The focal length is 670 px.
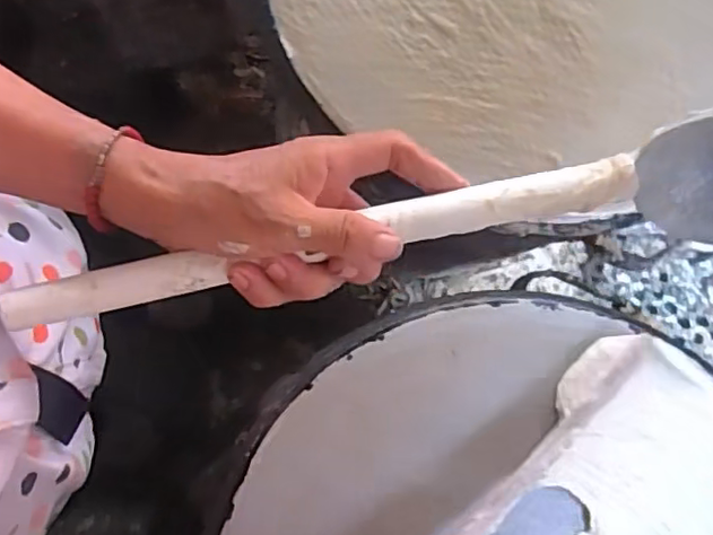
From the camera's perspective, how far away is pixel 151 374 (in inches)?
46.56

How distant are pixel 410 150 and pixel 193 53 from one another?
646 mm

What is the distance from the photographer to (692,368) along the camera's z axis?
467 millimetres

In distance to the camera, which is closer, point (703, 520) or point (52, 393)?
point (52, 393)

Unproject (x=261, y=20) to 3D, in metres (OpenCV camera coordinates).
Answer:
(-0.136, -0.353, 0.913)

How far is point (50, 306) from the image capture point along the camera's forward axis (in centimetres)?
30.2

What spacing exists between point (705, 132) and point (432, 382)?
20.9 centimetres

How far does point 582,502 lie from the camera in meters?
0.43

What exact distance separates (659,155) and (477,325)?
0.15 metres

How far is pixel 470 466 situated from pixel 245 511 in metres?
0.14

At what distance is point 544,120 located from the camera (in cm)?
46.9

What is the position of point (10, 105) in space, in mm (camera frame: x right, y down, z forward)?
(-165, -77, 295)

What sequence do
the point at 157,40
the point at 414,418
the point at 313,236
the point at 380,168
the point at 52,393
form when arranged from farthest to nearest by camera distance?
1. the point at 157,40
2. the point at 414,418
3. the point at 52,393
4. the point at 380,168
5. the point at 313,236

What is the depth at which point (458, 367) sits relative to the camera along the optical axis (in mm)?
446

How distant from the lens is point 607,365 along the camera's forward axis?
44.1 centimetres

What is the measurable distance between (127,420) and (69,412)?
807 mm

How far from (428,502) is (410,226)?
19.3cm

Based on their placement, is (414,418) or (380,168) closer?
(380,168)

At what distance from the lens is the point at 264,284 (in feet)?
1.03

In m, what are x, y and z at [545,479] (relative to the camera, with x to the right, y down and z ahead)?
(0.108, 0.122, 0.425)

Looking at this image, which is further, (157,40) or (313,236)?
(157,40)

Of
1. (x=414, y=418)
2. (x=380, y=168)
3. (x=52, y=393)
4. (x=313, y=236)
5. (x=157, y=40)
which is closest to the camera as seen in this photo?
(x=313, y=236)

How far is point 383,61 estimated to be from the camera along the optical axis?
17.94 inches
